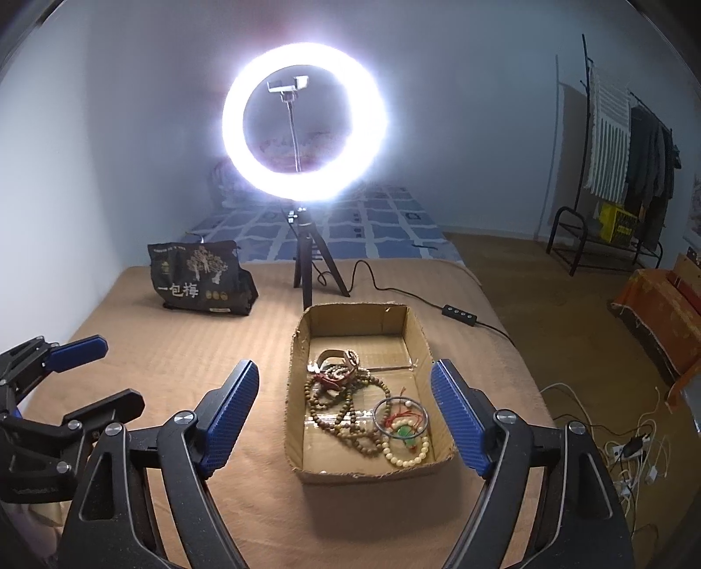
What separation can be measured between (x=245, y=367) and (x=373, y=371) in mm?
295

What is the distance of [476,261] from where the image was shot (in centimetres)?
139.7

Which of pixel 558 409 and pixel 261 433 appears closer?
pixel 261 433

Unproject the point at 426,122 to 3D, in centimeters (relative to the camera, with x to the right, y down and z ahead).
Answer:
(49.2, -101.9, 135.1)

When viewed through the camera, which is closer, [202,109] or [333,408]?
[333,408]

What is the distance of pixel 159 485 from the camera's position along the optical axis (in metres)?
0.207

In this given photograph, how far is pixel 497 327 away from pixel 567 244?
6.437ft

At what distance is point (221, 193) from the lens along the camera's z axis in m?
1.119

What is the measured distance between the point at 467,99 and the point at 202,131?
59.35 inches

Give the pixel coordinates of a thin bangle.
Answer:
[401,415]

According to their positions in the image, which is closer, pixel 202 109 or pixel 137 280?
pixel 137 280

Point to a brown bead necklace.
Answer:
(337,402)

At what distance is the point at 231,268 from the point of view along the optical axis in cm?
45.4

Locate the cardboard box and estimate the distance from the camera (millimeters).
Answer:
[366, 389], 351 millimeters

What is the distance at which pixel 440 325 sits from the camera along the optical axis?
46.5 cm

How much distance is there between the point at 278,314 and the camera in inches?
19.76

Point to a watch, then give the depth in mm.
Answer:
(332,356), 379 mm

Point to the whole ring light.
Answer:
(304,120)

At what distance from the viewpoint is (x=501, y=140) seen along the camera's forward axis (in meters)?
1.353

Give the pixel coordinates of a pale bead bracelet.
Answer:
(405, 451)

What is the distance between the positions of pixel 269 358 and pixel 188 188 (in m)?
0.929

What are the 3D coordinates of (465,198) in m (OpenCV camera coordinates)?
(0.812, -0.620, 1.613)

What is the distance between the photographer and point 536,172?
1432 mm
